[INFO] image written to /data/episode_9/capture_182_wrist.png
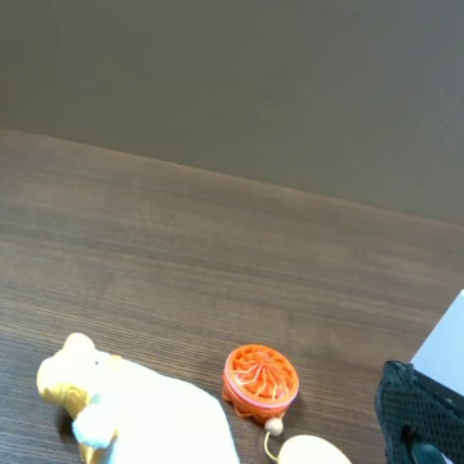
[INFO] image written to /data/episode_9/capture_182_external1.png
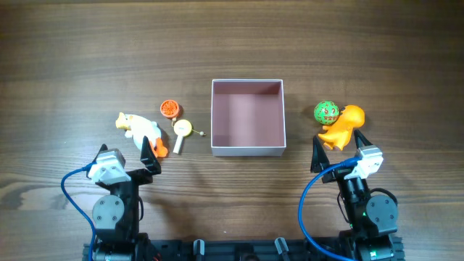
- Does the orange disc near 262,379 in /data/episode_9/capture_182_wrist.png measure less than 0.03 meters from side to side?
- no
